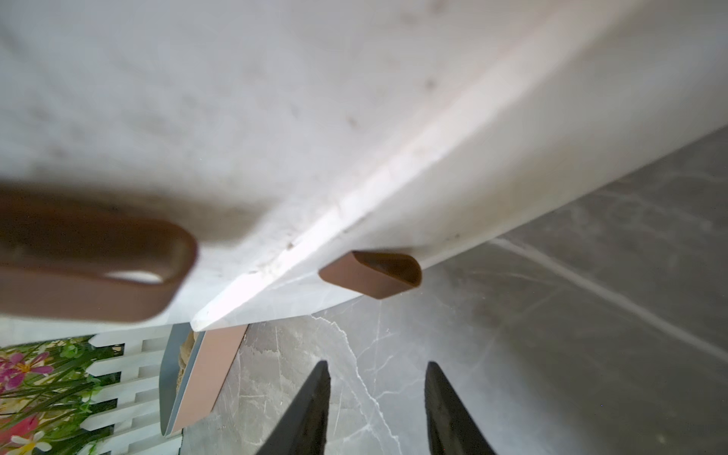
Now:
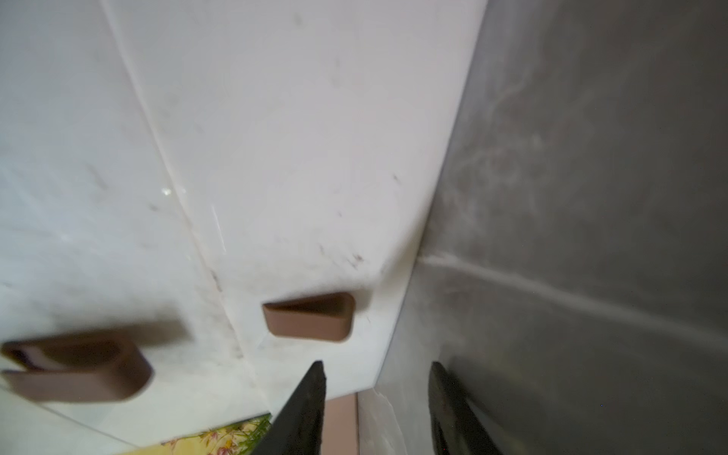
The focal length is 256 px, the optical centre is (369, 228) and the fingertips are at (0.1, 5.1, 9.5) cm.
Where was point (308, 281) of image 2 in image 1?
[408, 242]
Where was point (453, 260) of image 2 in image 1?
[539, 256]
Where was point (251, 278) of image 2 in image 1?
[380, 230]
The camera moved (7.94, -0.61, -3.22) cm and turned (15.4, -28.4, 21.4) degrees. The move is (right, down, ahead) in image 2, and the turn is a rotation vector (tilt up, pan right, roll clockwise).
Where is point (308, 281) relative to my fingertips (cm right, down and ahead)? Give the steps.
In image 1: (408, 242)
Lens distortion: small
Without the rotation = (408, 242) rotated by (-15.4, 28.4, -21.4) degrees = (585, 277)
Disparity in x = 585 - 308 = 277 px
Pixels from centre = 585 - 369 = 216 px
Depth = (focal length * move right - pixels from centre * move ahead) / disparity = (256 * 7.94 - 216 * (-3.22)) / 277 = (2032.64 - (-695.52)) / 277 = 2728.16 / 277 = 9.8 cm
Right of the camera = (x - centre x) * depth / focal length = (308 - 369) * 9.8 / 256 = -2.3 cm
Down from the camera = (y - centre y) * depth / focal length = (281 - 228) * 9.8 / 256 = 2.0 cm
From the fingertips = (right, down, depth) - fingertips = (-2.3, 2.0, 9.8) - (0.1, 5.1, 9.5) = (-2.4, -3.1, 0.3) cm
Between the fingers? no
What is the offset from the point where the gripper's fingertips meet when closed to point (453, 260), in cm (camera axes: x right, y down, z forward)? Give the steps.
In image 1: (539, 256)
Lens distortion: small
Without the rotation = (539, 256) rotated by (-15.4, 28.4, -21.4) degrees = (883, 221)
Disparity in x = 883 - 453 = 430 px
Pixels from centre = 883 - 369 = 514 px
Depth = (focal length * move right - pixels from centre * move ahead) / disparity = (256 * 7.94 - 514 * (-3.22)) / 430 = (2032.64 - (-1655.08)) / 430 = 3687.72 / 430 = 8.6 cm
Right of the camera = (x - centre x) * depth / focal length = (453 - 369) * 8.6 / 256 = 2.8 cm
Down from the camera = (y - centre y) * depth / focal length = (260 - 228) * 8.6 / 256 = 1.1 cm
From the fingertips = (right, down, depth) - fingertips = (2.8, 1.1, 8.6) - (0.1, 5.1, 9.5) = (2.7, -4.0, -0.9) cm
Between the fingers? no
